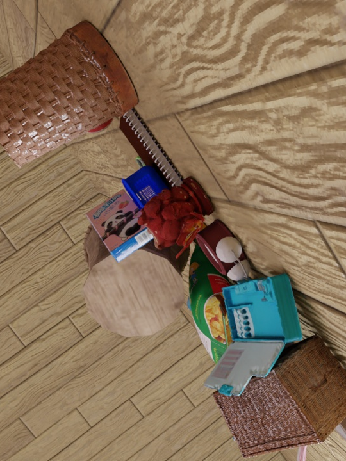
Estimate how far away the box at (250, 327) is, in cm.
87.1
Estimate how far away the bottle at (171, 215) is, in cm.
92.1
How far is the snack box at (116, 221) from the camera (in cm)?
106.8
